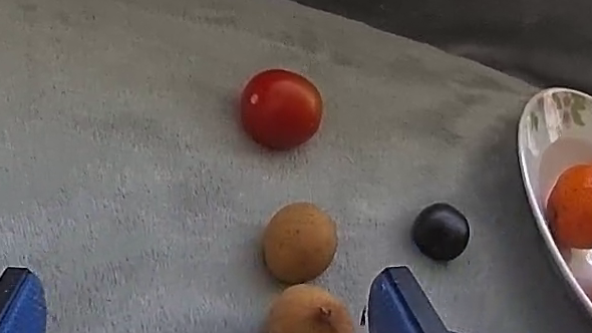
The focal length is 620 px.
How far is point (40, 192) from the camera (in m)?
0.19
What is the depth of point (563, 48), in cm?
37.6
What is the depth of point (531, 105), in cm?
27.6
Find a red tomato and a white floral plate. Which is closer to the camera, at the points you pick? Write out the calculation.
Red tomato: pixel (283, 108), depth ≈ 23.2 cm
White floral plate: pixel (568, 126), depth ≈ 30.0 cm
Compare the depths: 23.2 < 30.0
Closer: red tomato
